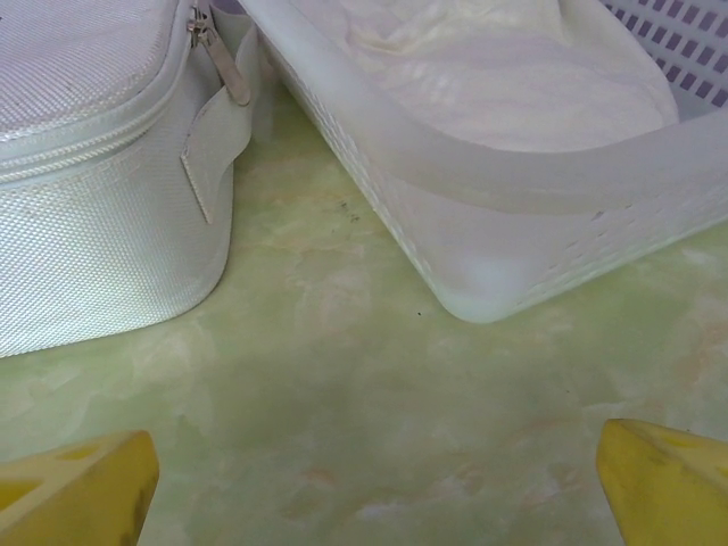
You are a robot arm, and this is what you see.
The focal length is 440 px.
The estimated depth of the surface at <61, 69> from the camera is 144 millimetres.
The estimated depth of the surface at <355, 460> from the camera is 149 millimetres.
From the viewpoint of this photo, the surface at <471, 505> is 138 millimetres away.
As the crow flies, the surface at <471, 505> to the surface at <355, 460> is 39 millimetres.
Between the surface at <9, 353> and the surface at <61, 69>, the distance is 110 millimetres.
The depth at the surface at <379, 273> is 201 millimetres.
